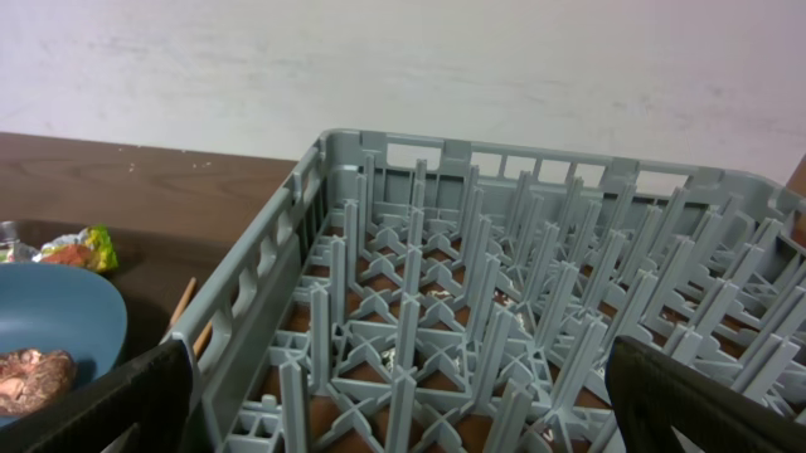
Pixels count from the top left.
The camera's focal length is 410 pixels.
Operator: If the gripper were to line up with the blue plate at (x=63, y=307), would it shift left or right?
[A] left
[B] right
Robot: [A] left
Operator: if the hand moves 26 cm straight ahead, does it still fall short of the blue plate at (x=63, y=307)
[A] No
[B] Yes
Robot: [A] No
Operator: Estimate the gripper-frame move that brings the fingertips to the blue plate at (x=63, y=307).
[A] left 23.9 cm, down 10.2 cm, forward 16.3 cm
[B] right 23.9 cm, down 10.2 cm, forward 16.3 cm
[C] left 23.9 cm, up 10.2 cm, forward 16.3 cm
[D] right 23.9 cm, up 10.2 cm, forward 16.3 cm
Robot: [A] left 23.9 cm, down 10.2 cm, forward 16.3 cm
